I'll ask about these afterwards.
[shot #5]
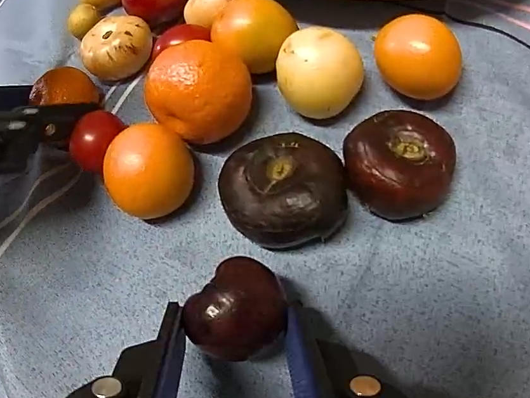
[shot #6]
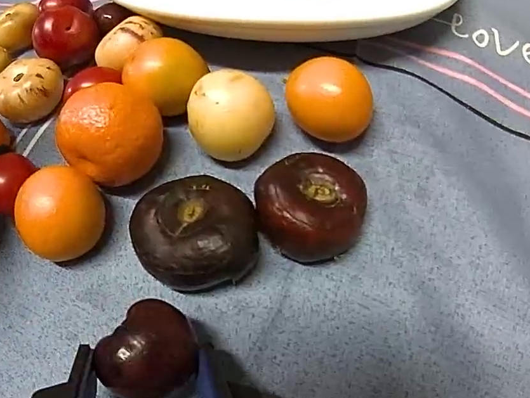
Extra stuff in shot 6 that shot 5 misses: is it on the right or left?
right
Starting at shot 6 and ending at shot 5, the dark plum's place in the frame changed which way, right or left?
right
